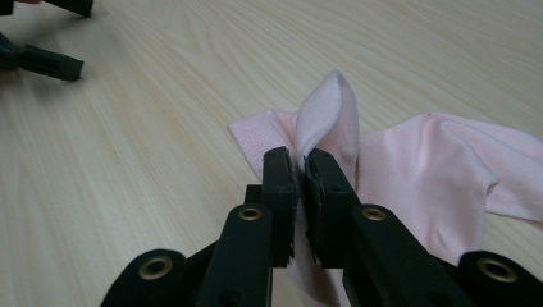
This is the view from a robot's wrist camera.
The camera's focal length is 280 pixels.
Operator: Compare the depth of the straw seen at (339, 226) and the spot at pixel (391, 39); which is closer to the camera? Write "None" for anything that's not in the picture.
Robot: None
Operator: How far does the spot at pixel (96, 160) lie from the point of view of this shot (cm)? Round it.
Robot: 21 cm
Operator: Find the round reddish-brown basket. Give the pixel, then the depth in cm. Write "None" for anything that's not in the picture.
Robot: None
Operator: Is a soft pink knitted cloth in the frame?
Robot: yep
Operator: Give the depth of the spot at pixel (518, 174) relative to the camera. (in cm) Round it.
Robot: 18 cm
